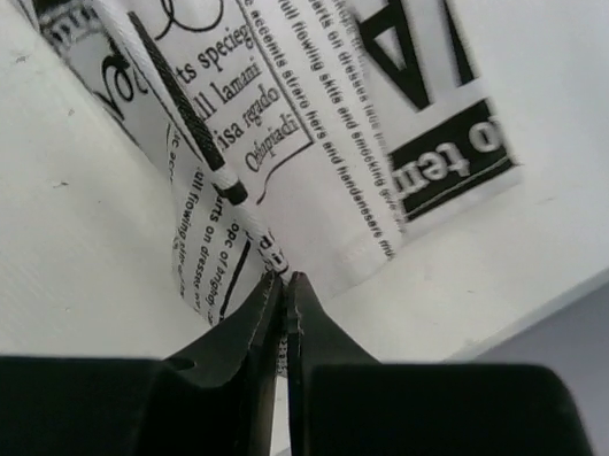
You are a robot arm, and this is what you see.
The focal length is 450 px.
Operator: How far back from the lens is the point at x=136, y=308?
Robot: 215 mm
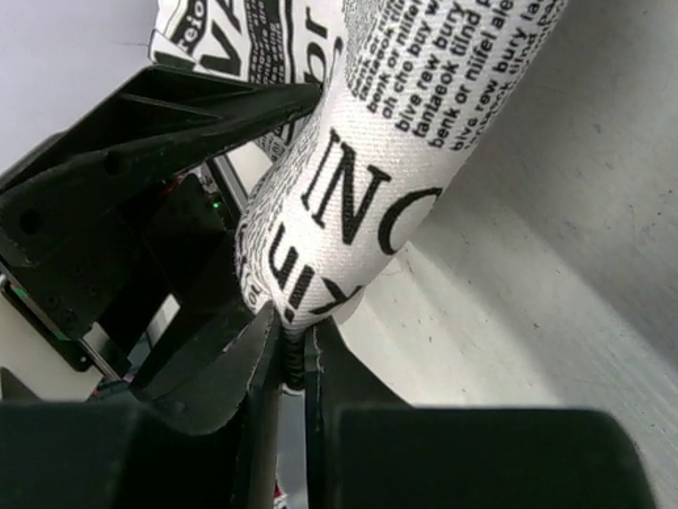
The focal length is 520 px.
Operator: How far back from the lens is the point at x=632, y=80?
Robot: 112 mm
